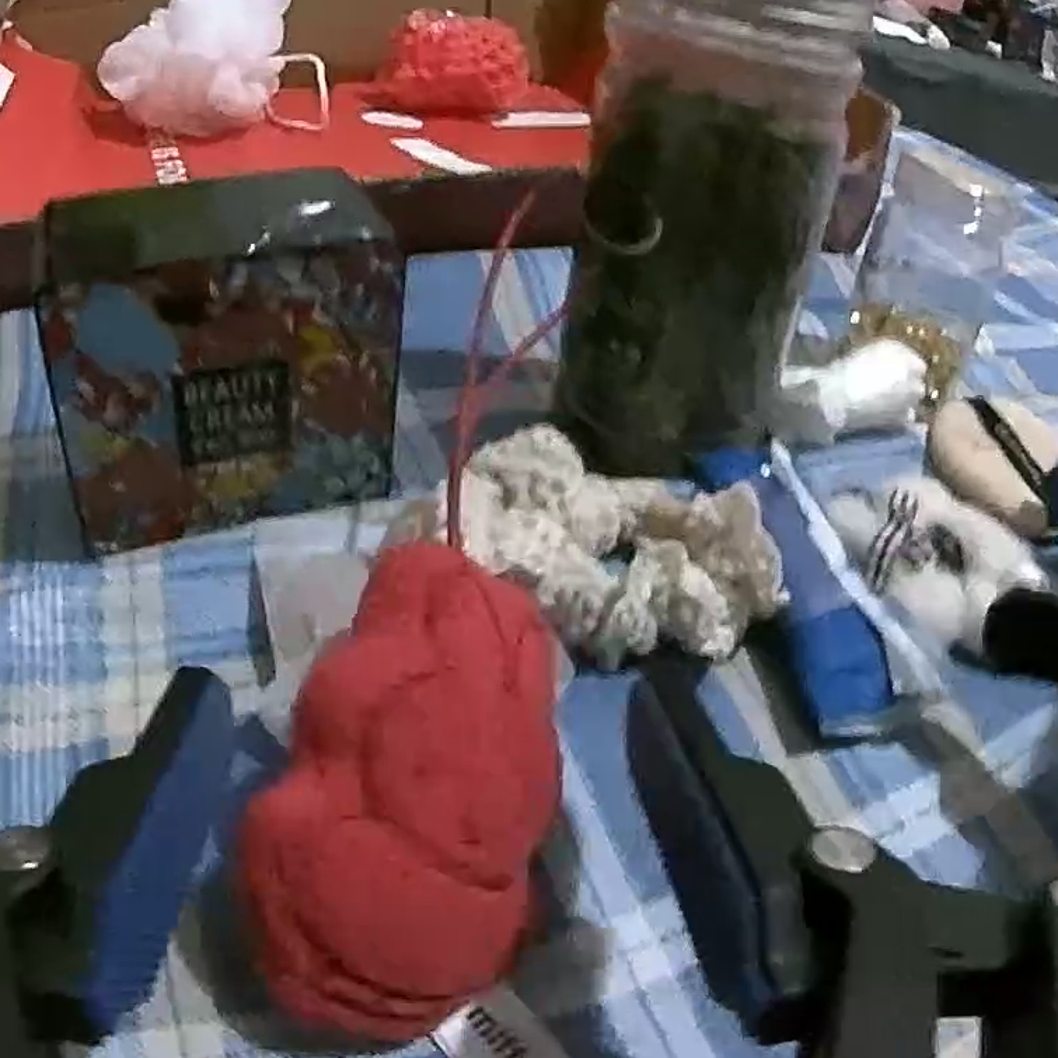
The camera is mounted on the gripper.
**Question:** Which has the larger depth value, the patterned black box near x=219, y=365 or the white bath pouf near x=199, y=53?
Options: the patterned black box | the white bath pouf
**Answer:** the white bath pouf

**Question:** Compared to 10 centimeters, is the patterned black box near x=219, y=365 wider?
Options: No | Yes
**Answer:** No

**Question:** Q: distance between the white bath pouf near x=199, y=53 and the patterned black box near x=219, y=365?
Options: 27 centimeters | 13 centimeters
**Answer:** 27 centimeters

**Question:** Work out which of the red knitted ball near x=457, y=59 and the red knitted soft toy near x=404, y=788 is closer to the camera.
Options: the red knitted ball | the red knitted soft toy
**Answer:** the red knitted soft toy

